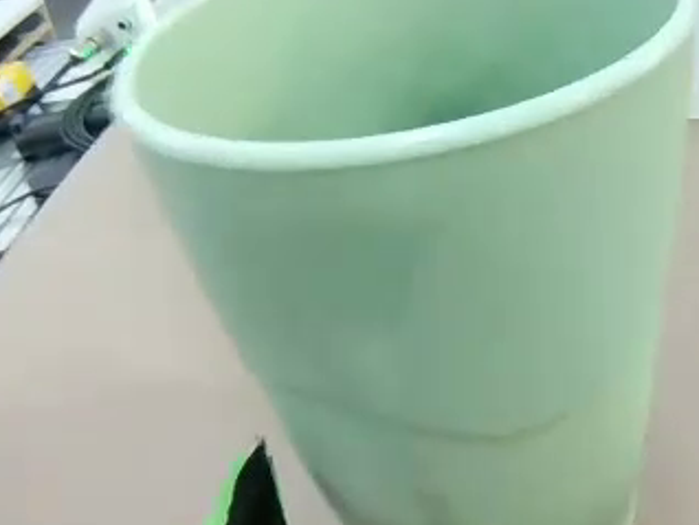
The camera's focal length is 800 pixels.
**Question:** The point at [337, 431] closer than the point at [544, 172]? True or false?
**Answer:** False.

**Question:** Give the depth of the point at [5, 23] relative to the camera. Reply in plain English.
**Answer:** Approximately 109.0 centimetres.

**Question:** quick q: the point at [539, 251] under 4 centimetres from the cam? True or false?
**Answer:** False.

**Question:** Which is further into the scene, the point at [137, 497] or the point at [537, 236]? Reply in plain English.
**Answer:** My answer is the point at [137, 497].

**Question:** dist the point at [5, 23] to the point at [537, 236]? Reply in plain English.
**Answer:** Straight line: 119.2 centimetres.

**Question:** What depth does the camera see the point at [179, 400] at? Reply in plain English.
**Answer:** The point at [179, 400] sits about 28.8 centimetres away.

